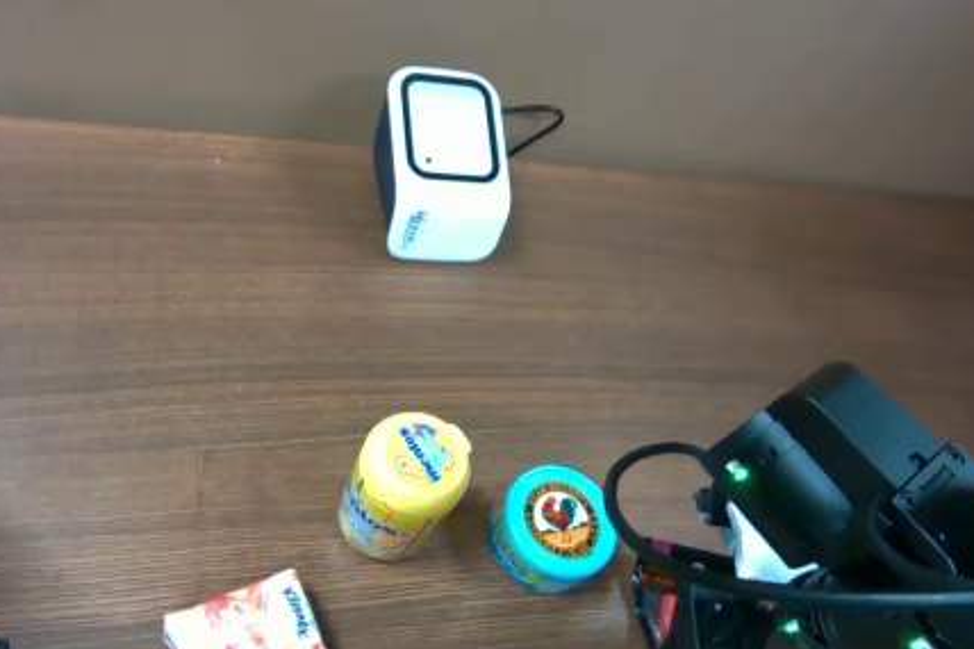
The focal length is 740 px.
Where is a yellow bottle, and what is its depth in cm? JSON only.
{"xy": [410, 477], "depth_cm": 36.7}
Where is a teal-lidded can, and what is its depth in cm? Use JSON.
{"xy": [551, 534], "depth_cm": 43.5}
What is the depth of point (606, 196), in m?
0.655
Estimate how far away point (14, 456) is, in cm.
41.9
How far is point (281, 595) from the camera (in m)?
0.385
